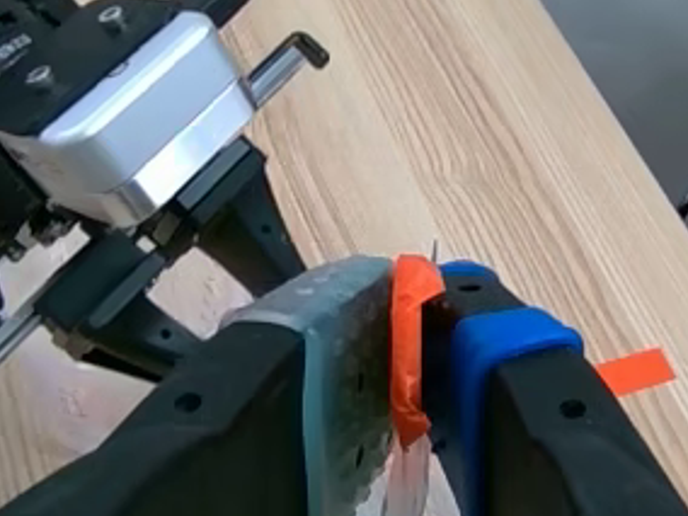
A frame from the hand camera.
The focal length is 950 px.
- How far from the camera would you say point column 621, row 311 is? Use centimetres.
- ~49.9 cm
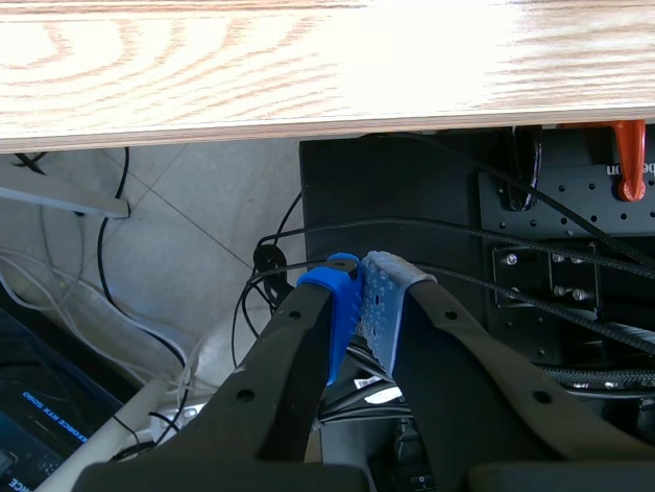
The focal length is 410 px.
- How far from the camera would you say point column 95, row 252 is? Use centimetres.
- ~82.9 cm
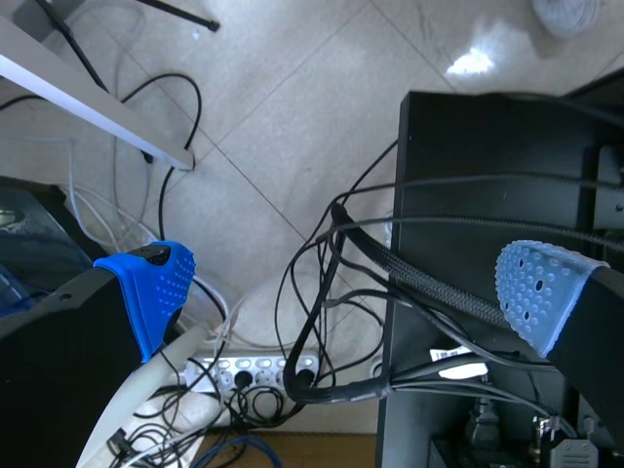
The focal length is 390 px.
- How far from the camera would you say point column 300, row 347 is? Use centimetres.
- ~59.3 cm
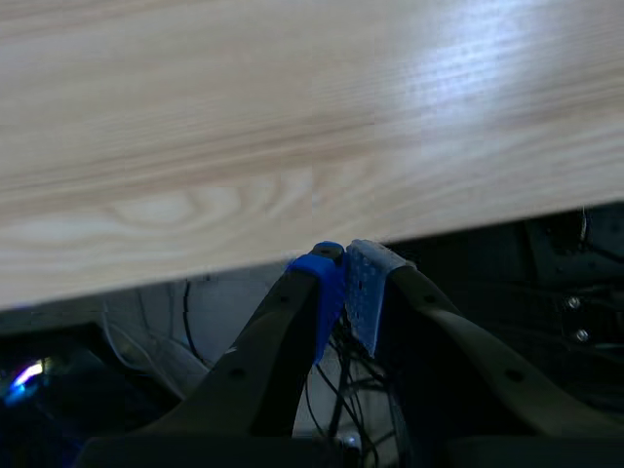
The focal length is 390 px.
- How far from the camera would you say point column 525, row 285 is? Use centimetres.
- ~37.0 cm
